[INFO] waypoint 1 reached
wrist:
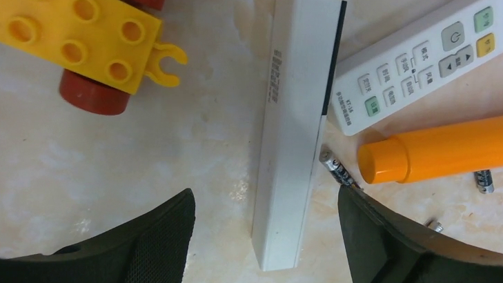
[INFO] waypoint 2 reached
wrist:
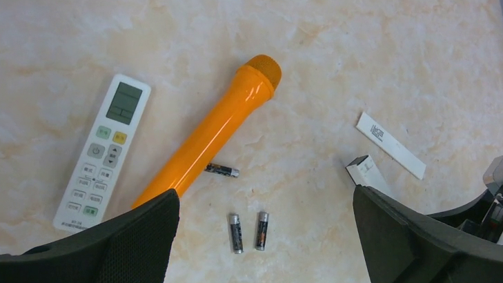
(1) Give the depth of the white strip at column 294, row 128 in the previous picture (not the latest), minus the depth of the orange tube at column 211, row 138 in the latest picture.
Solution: -0.155 meters.
